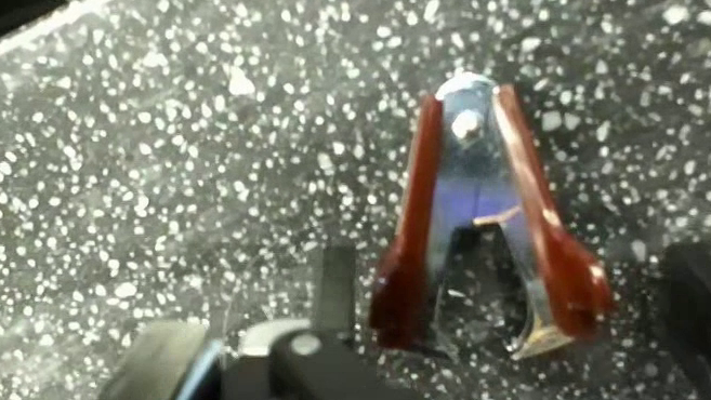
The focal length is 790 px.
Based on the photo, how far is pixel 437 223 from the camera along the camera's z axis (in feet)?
0.55

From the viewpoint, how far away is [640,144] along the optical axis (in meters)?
0.18

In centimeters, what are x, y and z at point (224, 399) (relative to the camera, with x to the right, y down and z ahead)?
(-1.9, 2.8, 11.3)

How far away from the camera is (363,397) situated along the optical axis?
106 mm

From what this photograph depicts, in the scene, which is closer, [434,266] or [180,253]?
[434,266]

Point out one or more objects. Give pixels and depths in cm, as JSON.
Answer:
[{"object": "staple remover", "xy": [471, 158], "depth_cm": 16.8}]

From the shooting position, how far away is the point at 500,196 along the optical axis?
169mm

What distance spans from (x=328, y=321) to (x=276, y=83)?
0.06 m

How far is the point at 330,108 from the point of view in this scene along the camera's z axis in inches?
7.07

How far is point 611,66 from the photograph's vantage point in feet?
0.57

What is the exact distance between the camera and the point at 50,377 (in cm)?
20.8

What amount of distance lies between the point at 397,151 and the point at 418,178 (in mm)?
19

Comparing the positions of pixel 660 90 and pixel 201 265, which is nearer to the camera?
pixel 660 90

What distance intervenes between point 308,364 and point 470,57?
8.6 centimetres

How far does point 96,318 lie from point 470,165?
10.2 cm

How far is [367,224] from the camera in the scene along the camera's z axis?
188 millimetres

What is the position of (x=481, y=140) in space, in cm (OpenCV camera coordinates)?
(2.7, -1.3, 16.7)

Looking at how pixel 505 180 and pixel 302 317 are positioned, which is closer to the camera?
pixel 505 180
